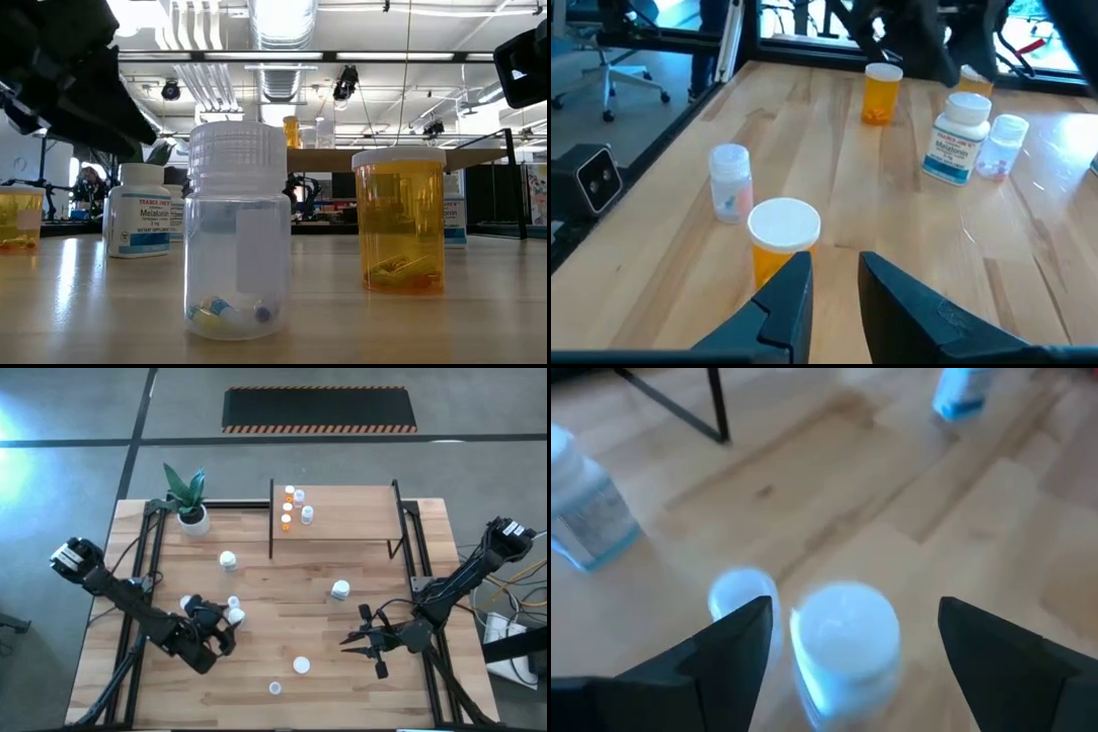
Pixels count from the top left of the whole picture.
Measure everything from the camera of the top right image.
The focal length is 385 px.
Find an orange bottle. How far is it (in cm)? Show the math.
Position in the image: (784, 238)
Edges: (754, 245), (818, 237)
Size in pixels = sqrt((818 - 754)**2 + (245 - 237)**2) = 64 px
True size ~ 3.8 cm
Distance from the camera = focal length * true size / size in pixels = 385 * 3.8 / 64 = 22.9 cm
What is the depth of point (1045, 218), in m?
0.355
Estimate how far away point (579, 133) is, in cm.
210.9
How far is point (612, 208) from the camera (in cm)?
33.4
